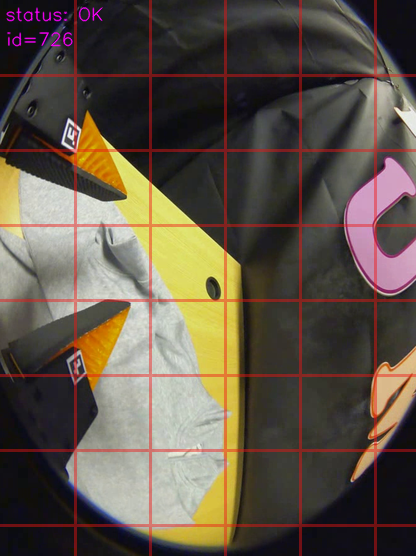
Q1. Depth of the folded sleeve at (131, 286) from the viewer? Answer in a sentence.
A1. I'd estimate 23.5 cm.

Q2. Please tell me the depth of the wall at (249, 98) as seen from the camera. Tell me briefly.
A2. Roughly 42.9 cm.

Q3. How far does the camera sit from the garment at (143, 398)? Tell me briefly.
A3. About 18.3 cm from the camera.

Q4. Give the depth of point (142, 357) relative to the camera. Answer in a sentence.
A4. It's 20.6 cm away.

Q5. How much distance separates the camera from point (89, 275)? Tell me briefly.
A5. Depth: 18.8 cm.

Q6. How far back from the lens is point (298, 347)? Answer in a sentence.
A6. The camera is 33.7 cm from point (298, 347).

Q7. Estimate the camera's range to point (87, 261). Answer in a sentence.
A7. The camera is 18.7 cm from point (87, 261).

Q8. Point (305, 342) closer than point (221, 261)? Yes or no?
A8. yes

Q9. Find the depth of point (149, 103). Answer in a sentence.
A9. The camera is 51.2 cm from point (149, 103).

